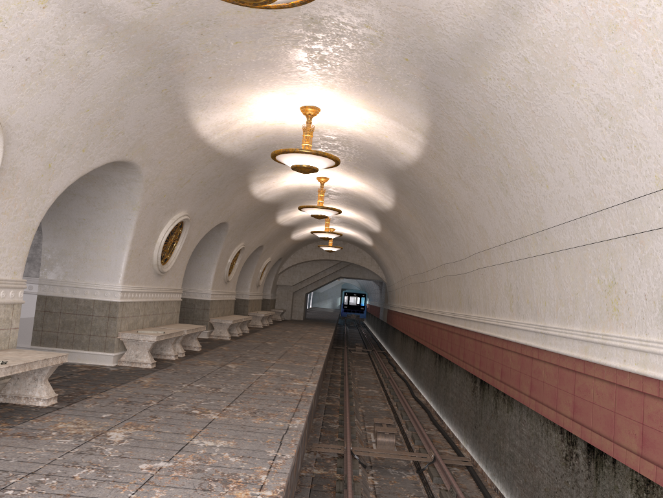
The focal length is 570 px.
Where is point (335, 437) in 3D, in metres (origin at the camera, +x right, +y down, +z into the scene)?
(0.06, 3.18, 9.71)

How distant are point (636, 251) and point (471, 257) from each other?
507 centimetres

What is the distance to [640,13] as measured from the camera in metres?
3.14

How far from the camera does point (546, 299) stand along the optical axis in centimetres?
603

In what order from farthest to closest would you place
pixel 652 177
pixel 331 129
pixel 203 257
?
pixel 203 257 → pixel 331 129 → pixel 652 177

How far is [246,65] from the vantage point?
6.68m

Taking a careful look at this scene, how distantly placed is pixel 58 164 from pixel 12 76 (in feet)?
4.89

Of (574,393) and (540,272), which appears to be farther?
(540,272)

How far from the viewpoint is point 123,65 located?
568 cm

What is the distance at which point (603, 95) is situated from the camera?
12.7ft

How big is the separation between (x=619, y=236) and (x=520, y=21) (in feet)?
5.74

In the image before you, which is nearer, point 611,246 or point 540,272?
point 611,246

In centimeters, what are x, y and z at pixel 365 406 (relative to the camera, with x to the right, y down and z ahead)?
(79, 367, 1336)

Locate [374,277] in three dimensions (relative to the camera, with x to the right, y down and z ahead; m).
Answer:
(2.23, 1.49, 29.74)

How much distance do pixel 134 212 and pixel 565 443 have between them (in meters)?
6.53

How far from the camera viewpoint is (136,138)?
280 inches

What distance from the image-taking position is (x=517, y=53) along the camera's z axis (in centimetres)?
445

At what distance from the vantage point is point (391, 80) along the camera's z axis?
6.54 m

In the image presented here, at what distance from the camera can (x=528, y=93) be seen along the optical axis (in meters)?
4.74

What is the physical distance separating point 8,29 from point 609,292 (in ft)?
16.7

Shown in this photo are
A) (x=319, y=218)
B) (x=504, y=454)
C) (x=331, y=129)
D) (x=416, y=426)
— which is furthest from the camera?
(x=319, y=218)

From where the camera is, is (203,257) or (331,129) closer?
(331,129)

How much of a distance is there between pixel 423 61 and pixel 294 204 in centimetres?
1079
